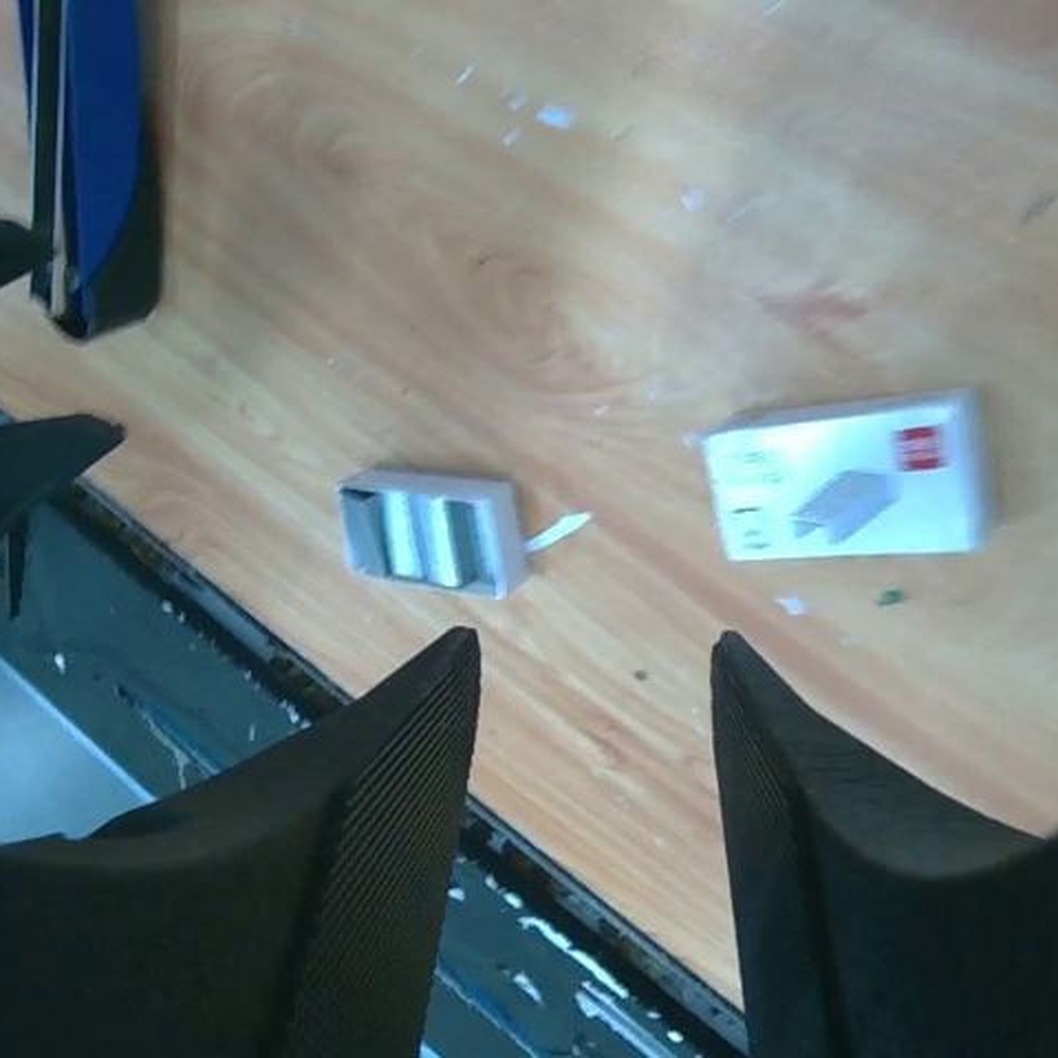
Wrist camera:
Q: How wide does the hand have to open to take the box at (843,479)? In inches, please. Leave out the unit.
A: 1.2
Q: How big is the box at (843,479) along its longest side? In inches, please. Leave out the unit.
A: 2.2
